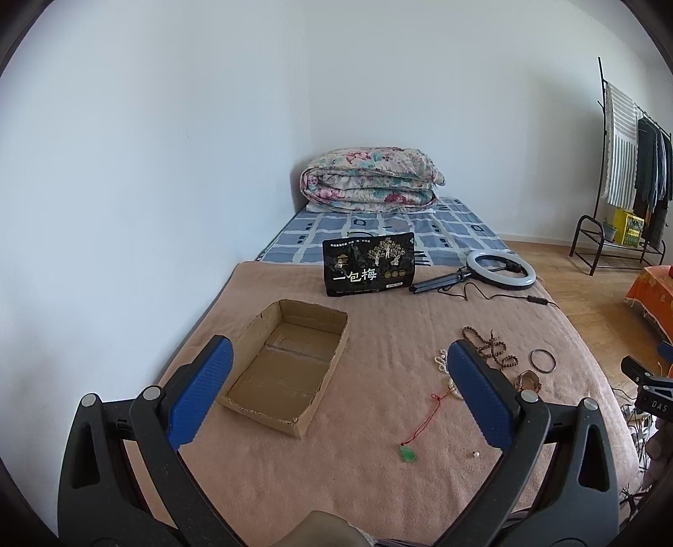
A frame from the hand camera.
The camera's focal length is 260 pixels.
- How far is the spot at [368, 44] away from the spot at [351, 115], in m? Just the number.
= 0.559
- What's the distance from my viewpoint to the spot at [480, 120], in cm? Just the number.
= 139.9
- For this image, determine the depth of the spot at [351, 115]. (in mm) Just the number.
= 1533
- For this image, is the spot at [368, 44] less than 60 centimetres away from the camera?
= No
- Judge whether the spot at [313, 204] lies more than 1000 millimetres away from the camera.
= Yes
